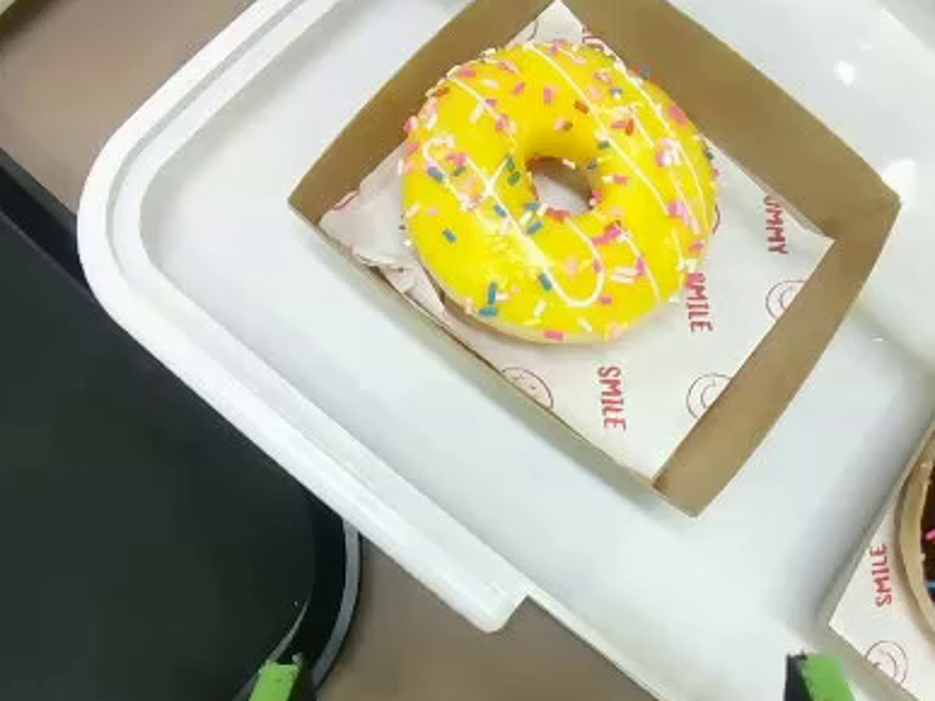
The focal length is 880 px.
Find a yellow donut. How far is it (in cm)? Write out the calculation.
Position in the image: (539, 269)
Opposite edges: (404, 192), (713, 192)
Apparent size = 713 − 404 = 309 px
Real size ≈ 8.1 cm
Distance from the camera = focal length × real size / apparent size = 880 × 8.1 / 309 = 23.1 cm
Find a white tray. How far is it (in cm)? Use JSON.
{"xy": [206, 267], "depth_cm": 22.9}
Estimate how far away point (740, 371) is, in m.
0.232
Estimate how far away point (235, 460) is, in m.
0.237
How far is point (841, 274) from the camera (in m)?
0.233
